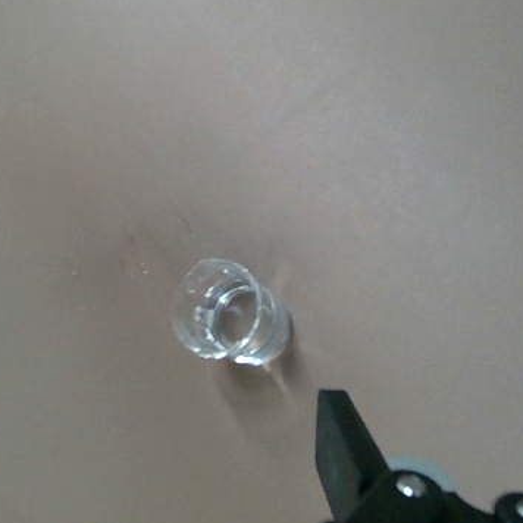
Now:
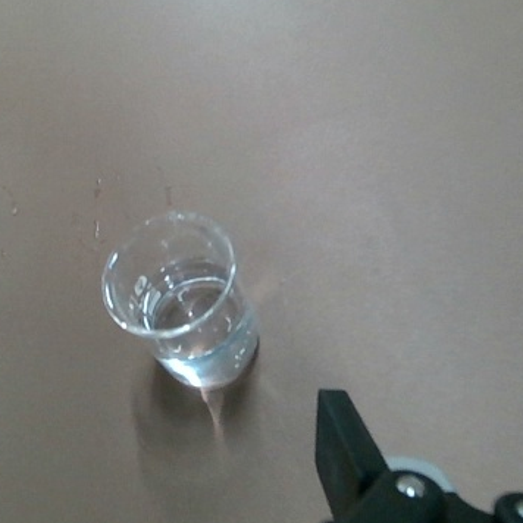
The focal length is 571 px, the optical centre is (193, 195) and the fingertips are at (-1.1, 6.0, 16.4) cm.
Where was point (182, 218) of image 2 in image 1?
[214, 260]
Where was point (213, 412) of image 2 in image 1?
[276, 376]
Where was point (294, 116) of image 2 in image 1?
[260, 128]
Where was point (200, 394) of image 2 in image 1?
[263, 368]
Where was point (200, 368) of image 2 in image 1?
[260, 354]
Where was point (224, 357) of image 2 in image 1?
[271, 341]
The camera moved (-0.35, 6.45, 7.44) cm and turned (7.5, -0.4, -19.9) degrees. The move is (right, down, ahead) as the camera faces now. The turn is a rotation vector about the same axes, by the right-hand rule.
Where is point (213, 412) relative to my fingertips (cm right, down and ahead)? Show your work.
Match in image 1: (276, 376)
Lens distortion: small
With the camera's turn undone = (276, 376) rotated by (-7.5, 0.4, 19.9) degrees = (201, 481)
Shift in y = 481 − 412 = 69 px
Pixels from centre = 481 − 195 = 286 px
Depth = (focal length × move down − pixels from centre × move ahead) / shift = (571 × 6.45 − 286 × 7.44) / 69 = (3682.95 − 2127.84) / 69 = 1555.11 / 69 = 22.5 cm
Right of the camera = (x − centre x) × depth / focal length = (213 − 193) × 22.5 / 571 = 0.8 cm
Down from the camera = (y − centre y) × depth / focal length = (412 − 195) × 22.5 / 571 = 8.6 cm
Offset = (right, down, depth) − fingertips = (0.8, 8.6, 22.5) − (-1.1, 6.0, 16.4) = (1.9, 2.6, 6.1) cm
Between the fingers? no
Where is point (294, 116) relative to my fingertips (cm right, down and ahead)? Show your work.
Match in image 1: (260, 128)
Lens distortion: small
With the camera's turn undone = (260, 128) rotated by (-7.5, 0.4, 19.9) degrees = (270, 229)
Shift in y = 229 − 116 = 113 px
Pixels from centre = 229 − 195 = 34 px
Depth = (focal length × move down − pixels from centre × move ahead) / shift = (571 × 6.45 − 34 × 7.44) / 113 = (3682.95 − 252.96) / 113 = 3429.99 / 113 = 30.4 cm
Right of the camera = (x − centre x) × depth / focal length = (294 − 193) × 30.4 / 571 = 5.4 cm
Down from the camera = (y − centre y) × depth / focal length = (116 − 195) × 30.4 / 571 = -4.2 cm
Offset = (right, down, depth) − fingertips = (5.4, -4.2, 30.4) − (-1.1, 6.0, 16.4) = (6.5, -10.2, 14.0) cm
Between the fingers? no
